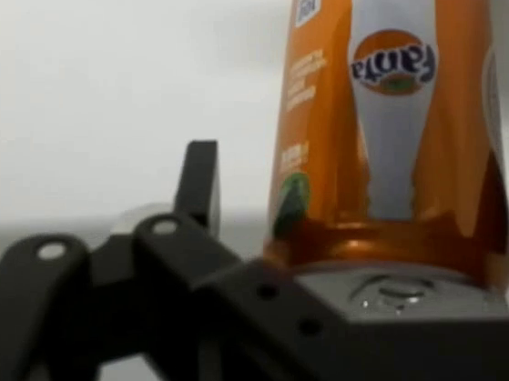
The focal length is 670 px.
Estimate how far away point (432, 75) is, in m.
0.159
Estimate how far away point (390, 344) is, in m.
0.083
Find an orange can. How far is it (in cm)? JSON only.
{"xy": [388, 176], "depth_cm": 14.8}
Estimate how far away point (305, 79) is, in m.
0.172
